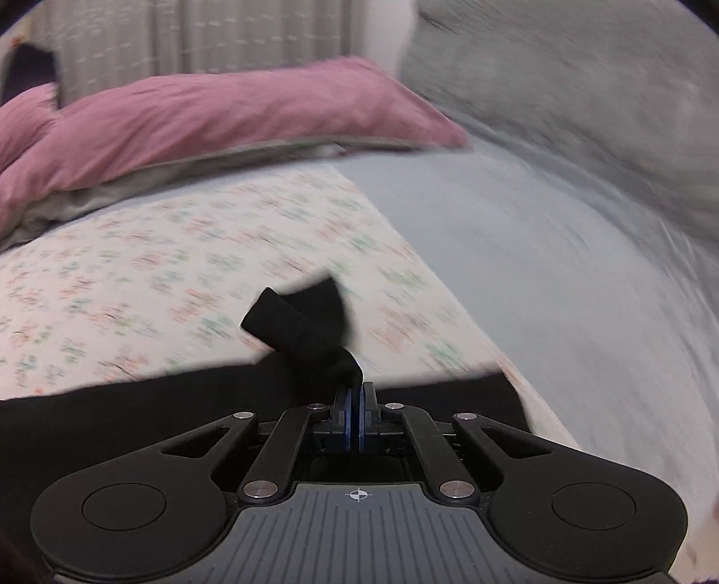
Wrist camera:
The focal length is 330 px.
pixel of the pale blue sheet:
x=539, y=270
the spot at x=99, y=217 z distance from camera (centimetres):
48
